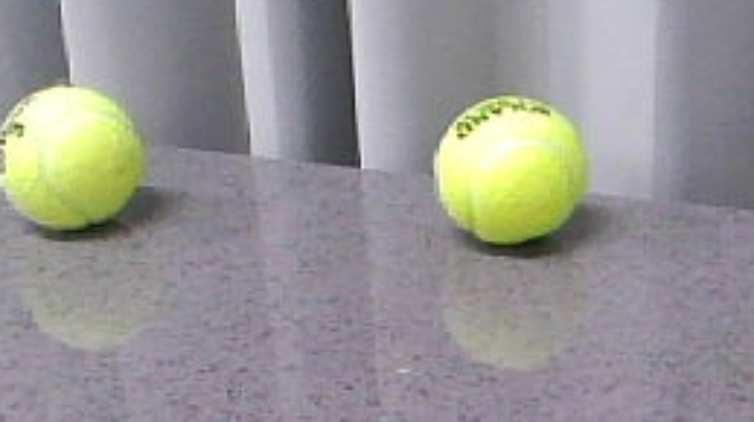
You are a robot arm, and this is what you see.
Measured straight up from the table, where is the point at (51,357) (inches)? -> 0.0
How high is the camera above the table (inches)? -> 10.5
